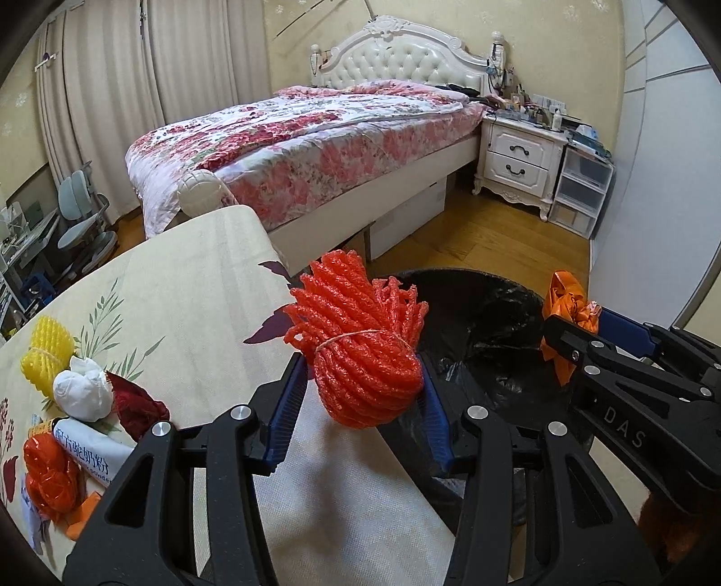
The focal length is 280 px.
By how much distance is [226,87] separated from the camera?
206.5 centimetres

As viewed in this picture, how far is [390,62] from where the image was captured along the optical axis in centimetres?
171.1

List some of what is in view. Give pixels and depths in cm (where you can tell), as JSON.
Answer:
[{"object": "black-lined trash bin", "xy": [487, 316], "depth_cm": 30.9}, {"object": "orange net", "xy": [48, 478]}, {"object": "table", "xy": [181, 293], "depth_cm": 20.0}, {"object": "yellow foam net", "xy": [48, 352]}, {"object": "white wad", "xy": [84, 395]}, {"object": "white tube", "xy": [91, 451]}]

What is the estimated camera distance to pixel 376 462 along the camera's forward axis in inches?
4.58

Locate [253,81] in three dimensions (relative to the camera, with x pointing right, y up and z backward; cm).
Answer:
(-119.2, 231.1, -225.4)

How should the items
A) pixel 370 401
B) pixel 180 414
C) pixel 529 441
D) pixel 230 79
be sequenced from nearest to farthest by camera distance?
pixel 529 441, pixel 370 401, pixel 180 414, pixel 230 79

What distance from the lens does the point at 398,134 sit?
863 millimetres

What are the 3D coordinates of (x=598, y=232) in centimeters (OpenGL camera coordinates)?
(145.2, 36.2, -121.9)

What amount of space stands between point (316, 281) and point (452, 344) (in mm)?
256

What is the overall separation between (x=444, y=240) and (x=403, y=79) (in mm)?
1530

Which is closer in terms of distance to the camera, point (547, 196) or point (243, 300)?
point (243, 300)

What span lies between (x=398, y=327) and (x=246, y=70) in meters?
3.367

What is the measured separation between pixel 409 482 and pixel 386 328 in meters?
0.079

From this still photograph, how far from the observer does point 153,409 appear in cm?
10.7

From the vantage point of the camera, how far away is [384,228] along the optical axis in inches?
45.55

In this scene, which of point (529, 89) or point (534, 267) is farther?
point (529, 89)

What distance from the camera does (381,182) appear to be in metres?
0.930

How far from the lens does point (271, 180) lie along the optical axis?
594 mm
